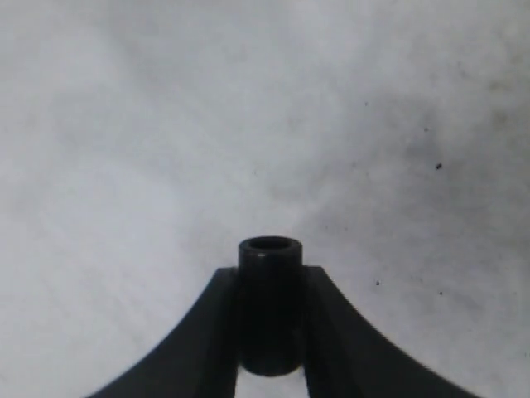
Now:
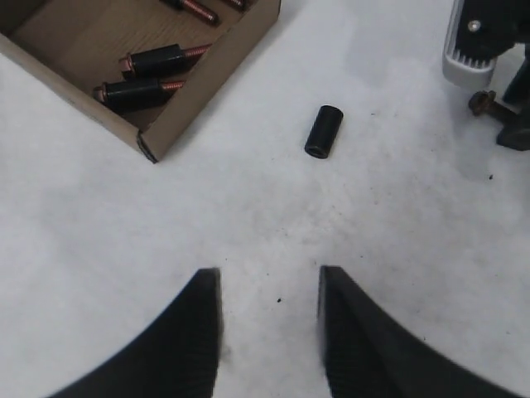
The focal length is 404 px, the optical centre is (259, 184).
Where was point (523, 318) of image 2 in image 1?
out of view
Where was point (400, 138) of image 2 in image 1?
out of view
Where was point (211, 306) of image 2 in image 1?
on the gripper
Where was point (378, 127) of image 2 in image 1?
out of view
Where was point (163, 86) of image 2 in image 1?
out of view
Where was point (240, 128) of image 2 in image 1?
out of view
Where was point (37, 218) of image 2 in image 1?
[114, 28]
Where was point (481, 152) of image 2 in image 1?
out of view
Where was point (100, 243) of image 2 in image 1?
[196, 70]
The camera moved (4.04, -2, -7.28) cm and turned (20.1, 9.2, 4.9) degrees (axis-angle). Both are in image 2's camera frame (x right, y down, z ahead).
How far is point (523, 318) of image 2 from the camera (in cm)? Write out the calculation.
In image 1: out of view, so can't triangulate
Estimated depth: about 26.8 cm
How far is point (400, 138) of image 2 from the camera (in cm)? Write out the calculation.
In image 1: out of view, so can't triangulate
Estimated depth: about 29.6 cm
